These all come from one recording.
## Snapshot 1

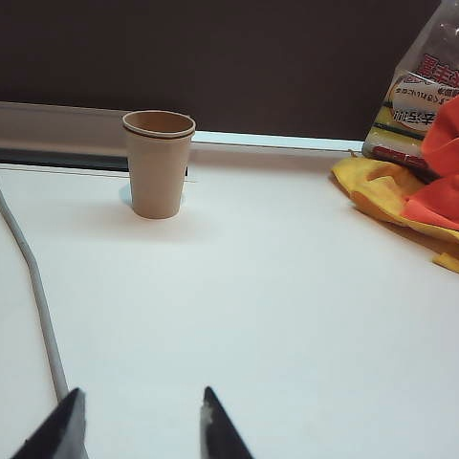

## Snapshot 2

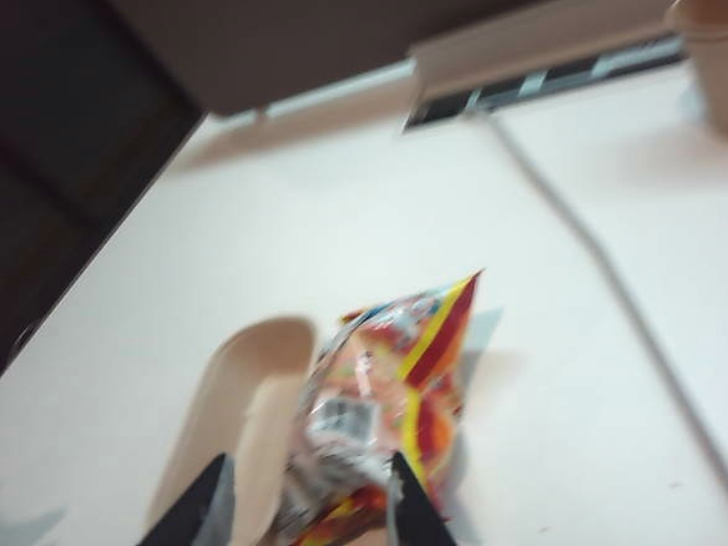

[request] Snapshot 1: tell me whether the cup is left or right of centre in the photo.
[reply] left
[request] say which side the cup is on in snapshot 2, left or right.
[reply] right
